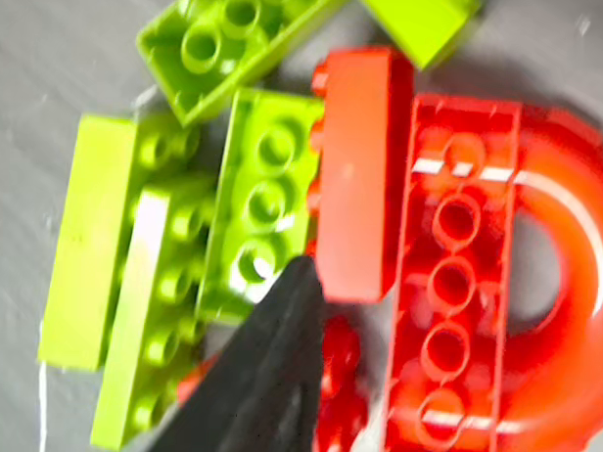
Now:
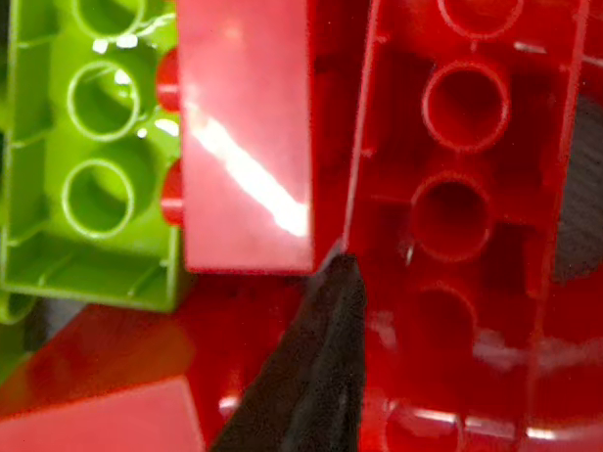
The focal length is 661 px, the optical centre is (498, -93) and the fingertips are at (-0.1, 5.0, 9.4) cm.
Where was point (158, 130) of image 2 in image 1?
[288, 227]
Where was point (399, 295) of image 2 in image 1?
[423, 334]
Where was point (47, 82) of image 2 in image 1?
[232, 195]
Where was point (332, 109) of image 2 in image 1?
[392, 219]
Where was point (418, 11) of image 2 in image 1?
[431, 167]
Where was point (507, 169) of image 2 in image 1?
[480, 261]
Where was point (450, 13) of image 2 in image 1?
[447, 169]
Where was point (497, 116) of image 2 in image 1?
[473, 228]
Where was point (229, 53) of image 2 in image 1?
[345, 184]
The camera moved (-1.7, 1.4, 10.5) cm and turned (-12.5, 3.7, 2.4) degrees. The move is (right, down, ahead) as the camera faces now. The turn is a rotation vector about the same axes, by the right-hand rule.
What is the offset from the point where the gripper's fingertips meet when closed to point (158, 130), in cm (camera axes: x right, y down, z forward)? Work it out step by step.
Match in image 1: (288, 227)
Lens distortion: small
Corrected for the turn = (288, 227) rotated by (12.5, -3.7, -2.4) degrees = (268, 77)
Parallax in x = 268 - 158 = 110 px
Pixels from centre = 268 - 498 = -230 px
Depth = (focal length · move right - pixels from centre · move ahead) / parallax = (661 · (-1.7) - (-230) · 10.5) / 110 = (-1123.7 - (-2415)) / 110 = 1291.3 / 110 = 11.7 cm
Right of the camera ≈ -6.0 cm
Down from the camera ≈ 3.7 cm
From the fingertips = (right, down, depth) - fingertips = (-6.0, 3.7, 11.7) - (-0.1, 5.0, 9.4) = (-5.9, -1.3, 2.3) cm
If I closed now, would that point be between the fingertips? no
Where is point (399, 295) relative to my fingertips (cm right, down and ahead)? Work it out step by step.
Match in image 1: (423, 334)
Lens distortion: small, but non-square pixels can throw off triangulation
Depth by eye ≈ 10.3 cm
Right of the camera ≈ -1.5 cm
Down from the camera ≈ 5.7 cm
From the fingertips = (right, down, depth) - fingertips = (-1.5, 5.7, 10.3) - (-0.1, 5.0, 9.4) = (-1.4, 0.7, 0.9) cm
If I closed now, would that point be between the fingertips? maybe
